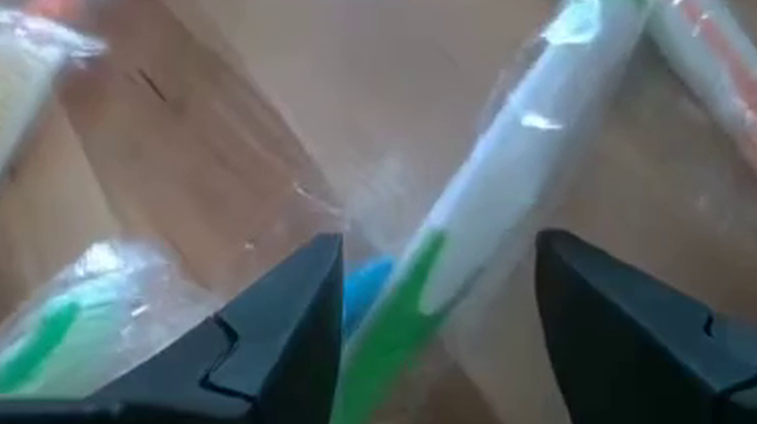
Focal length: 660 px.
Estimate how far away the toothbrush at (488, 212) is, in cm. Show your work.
True span ≈ 1.4 cm
Opposite edges: (447, 186), (516, 230)
Apparent span = sqrt((516 - 447)^2 + (230 - 186)^2) = 82 px
Depth = focal length * true span / apparent span = 660 * 1.4 / 82 = 11.3 cm
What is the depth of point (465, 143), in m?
0.126
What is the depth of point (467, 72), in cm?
13.2
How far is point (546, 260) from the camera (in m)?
0.099
